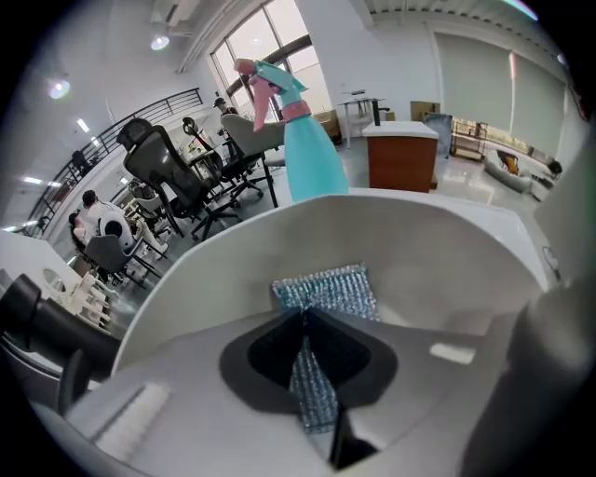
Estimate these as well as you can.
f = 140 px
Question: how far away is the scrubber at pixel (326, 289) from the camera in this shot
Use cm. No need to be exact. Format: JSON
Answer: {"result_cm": 12}

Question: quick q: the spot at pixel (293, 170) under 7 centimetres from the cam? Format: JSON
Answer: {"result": false}

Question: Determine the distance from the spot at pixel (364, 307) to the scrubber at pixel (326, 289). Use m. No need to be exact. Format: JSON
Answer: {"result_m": 0.04}

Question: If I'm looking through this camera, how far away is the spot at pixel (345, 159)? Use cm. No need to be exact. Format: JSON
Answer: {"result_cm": 194}

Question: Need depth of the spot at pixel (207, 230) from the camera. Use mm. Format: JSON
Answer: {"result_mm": 1228}

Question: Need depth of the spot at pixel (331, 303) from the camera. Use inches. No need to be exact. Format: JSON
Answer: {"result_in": 5}

